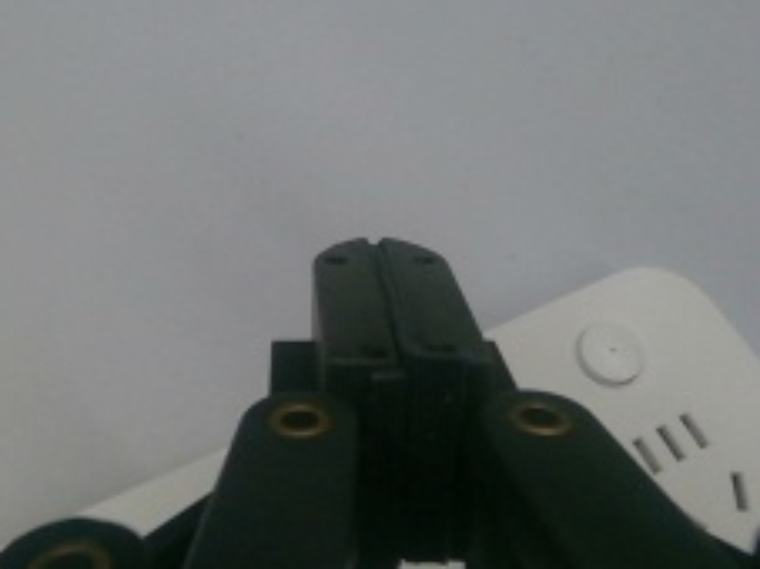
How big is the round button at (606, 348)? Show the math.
Real size ≈ 1.4 cm
Edge pixels: (594, 324), (624, 384)
Apparent size = √((624 - 594)² + (384 - 324)²) = 67 px
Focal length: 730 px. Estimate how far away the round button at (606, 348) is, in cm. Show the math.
Depth = focal length · real size / apparent size = 730 · 1.4 / 67 = 15.3 cm
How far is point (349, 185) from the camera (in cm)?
22.1
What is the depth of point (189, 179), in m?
0.22
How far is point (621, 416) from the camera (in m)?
0.16
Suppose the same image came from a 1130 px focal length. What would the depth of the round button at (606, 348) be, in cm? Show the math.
Depth = focal length · real size / apparent size = 1130 · 1.4 / 67 = 23.6 cm
